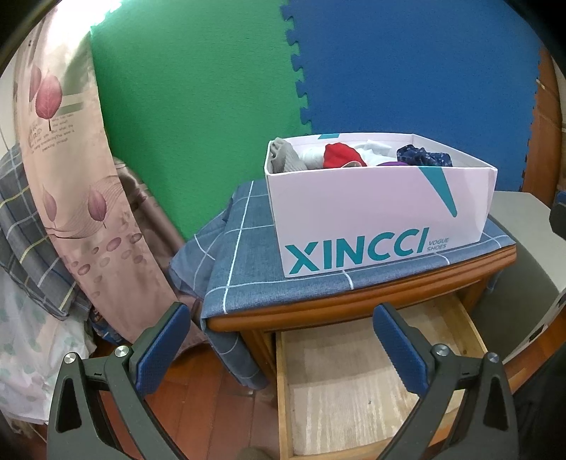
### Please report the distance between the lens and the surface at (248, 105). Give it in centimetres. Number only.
48.1

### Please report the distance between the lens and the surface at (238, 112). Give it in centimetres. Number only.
49.3

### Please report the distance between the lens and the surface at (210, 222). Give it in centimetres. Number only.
61.1

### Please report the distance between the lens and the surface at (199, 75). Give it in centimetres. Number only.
41.8

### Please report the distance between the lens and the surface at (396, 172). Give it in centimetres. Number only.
16.6

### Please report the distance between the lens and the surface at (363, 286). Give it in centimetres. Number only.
20.0

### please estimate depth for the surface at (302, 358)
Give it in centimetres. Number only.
36.3

